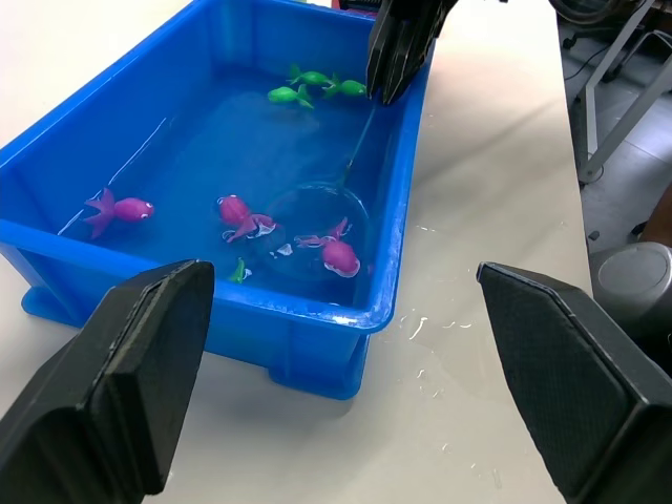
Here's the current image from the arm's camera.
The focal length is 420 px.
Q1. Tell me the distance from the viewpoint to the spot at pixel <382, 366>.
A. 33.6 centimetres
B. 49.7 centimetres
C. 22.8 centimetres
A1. C.

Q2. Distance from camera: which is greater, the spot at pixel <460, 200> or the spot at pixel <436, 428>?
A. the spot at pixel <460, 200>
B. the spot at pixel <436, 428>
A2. A.

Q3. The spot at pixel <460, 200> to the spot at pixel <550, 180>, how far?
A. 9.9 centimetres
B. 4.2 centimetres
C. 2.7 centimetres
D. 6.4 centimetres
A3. A.

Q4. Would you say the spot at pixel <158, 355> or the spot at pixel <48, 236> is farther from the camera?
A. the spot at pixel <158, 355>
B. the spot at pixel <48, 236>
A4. B.

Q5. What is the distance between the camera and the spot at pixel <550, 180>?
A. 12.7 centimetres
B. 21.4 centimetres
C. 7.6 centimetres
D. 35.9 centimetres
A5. D.

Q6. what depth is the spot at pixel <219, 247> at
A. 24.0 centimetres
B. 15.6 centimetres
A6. A.

